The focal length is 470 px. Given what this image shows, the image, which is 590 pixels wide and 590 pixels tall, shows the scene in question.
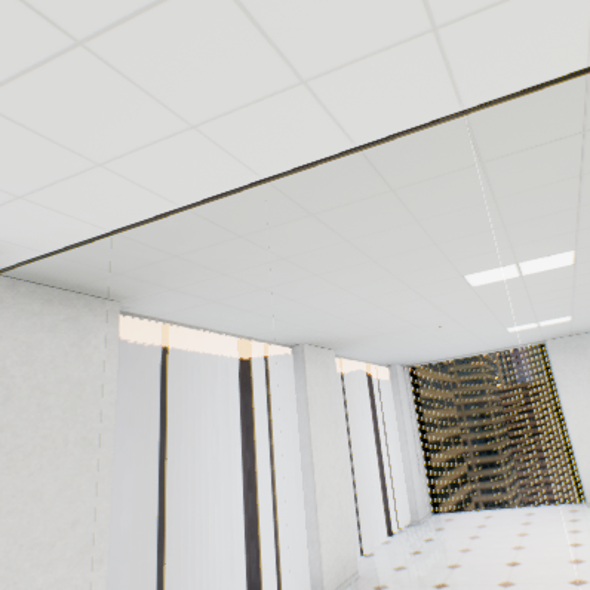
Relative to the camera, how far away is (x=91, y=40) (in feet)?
4.91

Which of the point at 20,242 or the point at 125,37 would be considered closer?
the point at 125,37

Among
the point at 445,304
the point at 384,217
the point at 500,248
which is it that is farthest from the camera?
the point at 445,304

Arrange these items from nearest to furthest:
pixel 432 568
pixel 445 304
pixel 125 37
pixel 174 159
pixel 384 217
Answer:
1. pixel 125 37
2. pixel 174 159
3. pixel 384 217
4. pixel 445 304
5. pixel 432 568

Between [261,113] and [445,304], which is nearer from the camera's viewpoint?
[261,113]

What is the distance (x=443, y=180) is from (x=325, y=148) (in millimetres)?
751

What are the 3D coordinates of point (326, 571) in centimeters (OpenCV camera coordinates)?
(44, 326, 597)

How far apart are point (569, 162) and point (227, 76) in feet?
6.08

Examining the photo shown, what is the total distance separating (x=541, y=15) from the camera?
55.2 inches

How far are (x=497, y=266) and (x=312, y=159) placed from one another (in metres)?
2.54

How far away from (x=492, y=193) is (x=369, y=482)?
8399mm

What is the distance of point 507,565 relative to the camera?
589 cm

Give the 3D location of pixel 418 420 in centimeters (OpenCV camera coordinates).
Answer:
(279, 273, 1045)

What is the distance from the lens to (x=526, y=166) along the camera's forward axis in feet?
7.72

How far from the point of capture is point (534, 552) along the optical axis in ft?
20.4

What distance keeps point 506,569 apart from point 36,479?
5.28 metres

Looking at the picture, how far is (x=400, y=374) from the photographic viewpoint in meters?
10.1

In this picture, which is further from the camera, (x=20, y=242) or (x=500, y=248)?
(x=500, y=248)

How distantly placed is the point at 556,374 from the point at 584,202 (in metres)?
7.10

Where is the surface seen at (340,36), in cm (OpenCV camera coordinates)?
(15, -85, 148)

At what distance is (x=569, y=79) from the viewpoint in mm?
1703

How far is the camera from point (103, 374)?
3842mm

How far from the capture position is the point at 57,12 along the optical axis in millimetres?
1397
